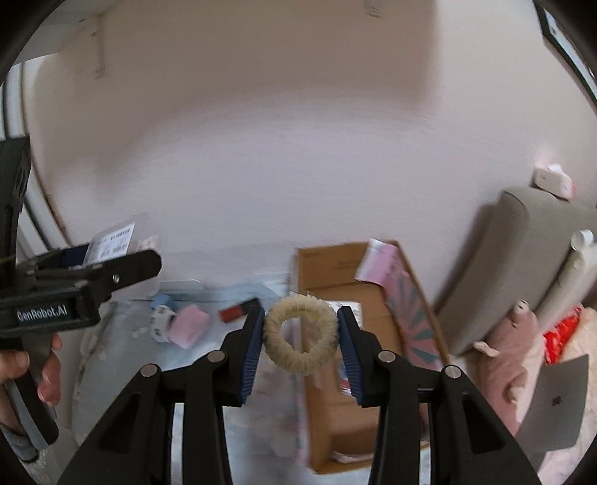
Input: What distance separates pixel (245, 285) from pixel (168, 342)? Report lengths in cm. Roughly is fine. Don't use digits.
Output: Nineteen centimetres
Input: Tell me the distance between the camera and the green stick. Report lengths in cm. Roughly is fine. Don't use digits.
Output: Not in view
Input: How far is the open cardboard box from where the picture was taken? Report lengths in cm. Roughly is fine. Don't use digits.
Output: Forty-three centimetres
